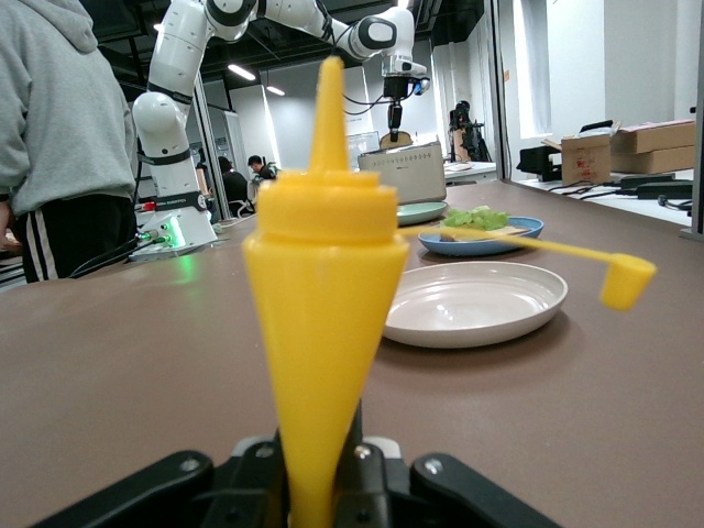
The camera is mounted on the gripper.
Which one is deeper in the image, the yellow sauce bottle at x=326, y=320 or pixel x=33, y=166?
pixel x=33, y=166

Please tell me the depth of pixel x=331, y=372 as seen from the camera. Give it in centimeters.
10.3 cm

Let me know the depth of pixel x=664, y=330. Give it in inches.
13.0 in

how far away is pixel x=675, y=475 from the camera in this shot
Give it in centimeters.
19.8 cm

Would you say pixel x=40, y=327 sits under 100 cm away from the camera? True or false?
true

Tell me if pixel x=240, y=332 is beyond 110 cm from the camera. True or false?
false

